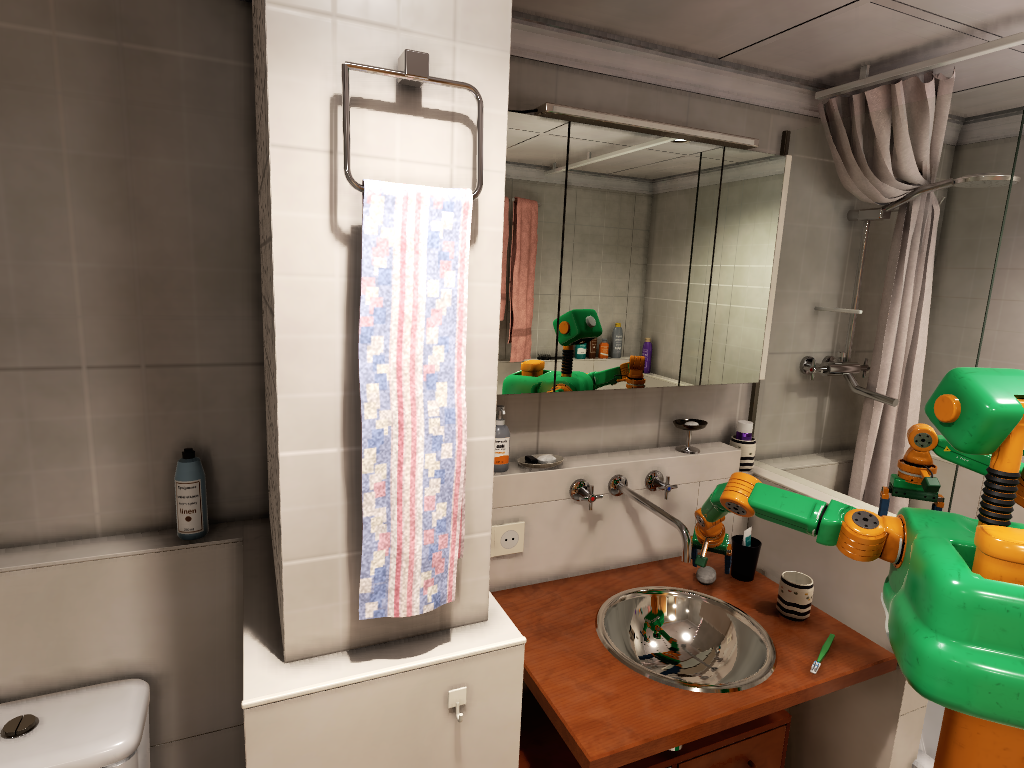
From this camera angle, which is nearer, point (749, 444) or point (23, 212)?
point (23, 212)

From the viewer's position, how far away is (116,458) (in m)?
1.213

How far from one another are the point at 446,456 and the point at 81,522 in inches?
34.60

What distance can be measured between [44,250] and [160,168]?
0.256 metres

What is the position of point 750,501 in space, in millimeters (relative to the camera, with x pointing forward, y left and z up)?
(1182, -472, -233)

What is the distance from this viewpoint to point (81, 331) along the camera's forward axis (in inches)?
45.26

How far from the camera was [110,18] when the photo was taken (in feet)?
3.542

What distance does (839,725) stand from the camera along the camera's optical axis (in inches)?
62.73

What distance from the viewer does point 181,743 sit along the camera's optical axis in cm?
128.2

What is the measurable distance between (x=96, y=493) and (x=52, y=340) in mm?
316

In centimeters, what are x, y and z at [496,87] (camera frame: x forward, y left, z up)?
(83.2, 2.2, 41.3)

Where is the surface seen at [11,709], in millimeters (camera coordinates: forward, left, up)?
(1105, 926, -602)

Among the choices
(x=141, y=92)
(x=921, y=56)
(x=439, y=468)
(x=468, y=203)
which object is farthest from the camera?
(x=921, y=56)

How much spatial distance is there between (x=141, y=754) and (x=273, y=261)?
39.40 inches

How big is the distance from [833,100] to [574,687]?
64.06 inches

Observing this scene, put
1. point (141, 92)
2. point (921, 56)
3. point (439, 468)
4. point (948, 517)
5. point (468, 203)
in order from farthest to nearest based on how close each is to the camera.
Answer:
point (921, 56) → point (141, 92) → point (948, 517) → point (439, 468) → point (468, 203)

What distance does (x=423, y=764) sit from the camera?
0.915 meters

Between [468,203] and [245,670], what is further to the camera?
[245,670]

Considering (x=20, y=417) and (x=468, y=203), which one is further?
(x=20, y=417)

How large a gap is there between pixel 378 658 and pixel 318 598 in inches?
5.05

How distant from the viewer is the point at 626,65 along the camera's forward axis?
1.494m

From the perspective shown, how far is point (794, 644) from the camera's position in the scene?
1.359 meters

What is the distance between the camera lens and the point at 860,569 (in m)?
1.522
